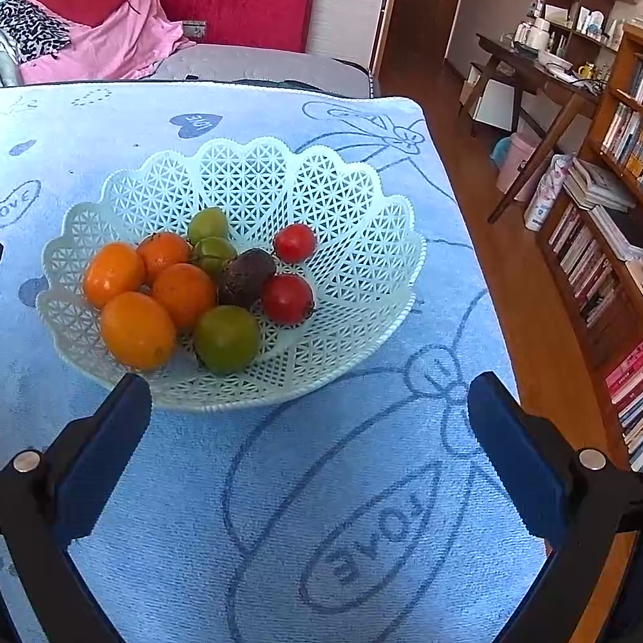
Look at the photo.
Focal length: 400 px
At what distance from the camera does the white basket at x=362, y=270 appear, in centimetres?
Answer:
24.2 centimetres.
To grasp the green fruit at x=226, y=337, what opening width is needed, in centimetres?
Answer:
3.4 centimetres.
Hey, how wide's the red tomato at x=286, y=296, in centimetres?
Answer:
2.9 centimetres.
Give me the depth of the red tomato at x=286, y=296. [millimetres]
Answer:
218 millimetres.
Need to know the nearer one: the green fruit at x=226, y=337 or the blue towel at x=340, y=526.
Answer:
The blue towel.
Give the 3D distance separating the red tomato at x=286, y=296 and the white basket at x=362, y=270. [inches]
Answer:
2.1 inches.
